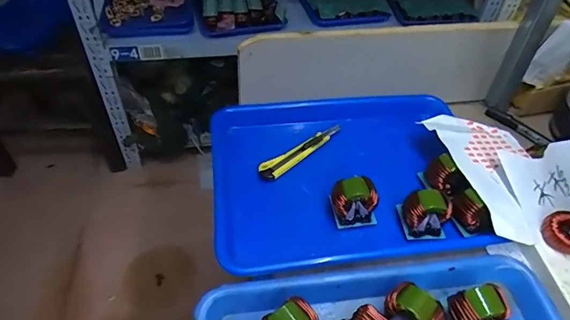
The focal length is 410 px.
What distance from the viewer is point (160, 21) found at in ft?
3.993

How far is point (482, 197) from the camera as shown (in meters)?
0.437

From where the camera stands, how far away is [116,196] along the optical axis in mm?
1518

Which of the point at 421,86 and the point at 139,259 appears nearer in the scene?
the point at 421,86

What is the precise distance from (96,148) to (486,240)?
4.777 ft

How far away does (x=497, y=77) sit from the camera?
0.607 m

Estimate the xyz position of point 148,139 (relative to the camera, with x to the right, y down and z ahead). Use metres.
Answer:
(-0.476, -0.072, 1.465)

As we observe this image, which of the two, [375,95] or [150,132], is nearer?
[375,95]

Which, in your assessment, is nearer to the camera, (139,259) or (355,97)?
(355,97)

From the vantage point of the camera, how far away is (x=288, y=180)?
1.715ft

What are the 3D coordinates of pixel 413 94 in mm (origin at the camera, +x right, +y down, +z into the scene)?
(190, -97, 601)

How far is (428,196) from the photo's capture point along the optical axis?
44.3 cm

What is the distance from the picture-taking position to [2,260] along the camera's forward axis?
1483 millimetres

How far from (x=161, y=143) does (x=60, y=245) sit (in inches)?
20.29

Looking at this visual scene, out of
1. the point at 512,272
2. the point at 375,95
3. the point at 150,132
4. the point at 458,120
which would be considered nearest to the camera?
the point at 512,272

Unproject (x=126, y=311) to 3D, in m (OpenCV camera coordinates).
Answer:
(-0.437, 0.419, 1.168)

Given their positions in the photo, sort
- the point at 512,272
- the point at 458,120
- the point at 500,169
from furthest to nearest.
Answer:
the point at 458,120 → the point at 500,169 → the point at 512,272

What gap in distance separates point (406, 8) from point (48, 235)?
4.765 feet

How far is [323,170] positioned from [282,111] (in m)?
0.103

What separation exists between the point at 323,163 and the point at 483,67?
28.8 cm

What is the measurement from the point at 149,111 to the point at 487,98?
1.075 m

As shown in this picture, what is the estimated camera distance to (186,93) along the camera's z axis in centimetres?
146.3

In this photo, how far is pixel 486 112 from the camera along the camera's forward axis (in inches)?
24.47
